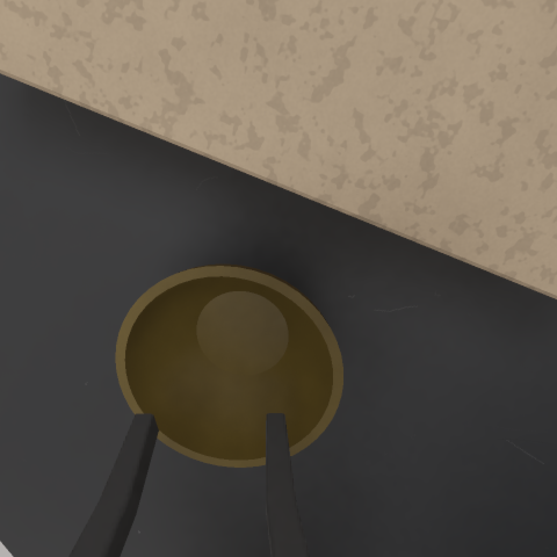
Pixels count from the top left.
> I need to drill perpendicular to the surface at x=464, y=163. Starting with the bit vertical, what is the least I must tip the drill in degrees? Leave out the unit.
0
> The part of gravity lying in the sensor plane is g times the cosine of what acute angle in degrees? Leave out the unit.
72
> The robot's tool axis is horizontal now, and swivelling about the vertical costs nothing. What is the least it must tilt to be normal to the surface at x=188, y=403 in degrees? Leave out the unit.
28
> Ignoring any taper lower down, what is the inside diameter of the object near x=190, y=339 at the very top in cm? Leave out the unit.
8.4
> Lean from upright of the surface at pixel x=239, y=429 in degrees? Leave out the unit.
24
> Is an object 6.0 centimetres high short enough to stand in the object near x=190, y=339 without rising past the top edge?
No.
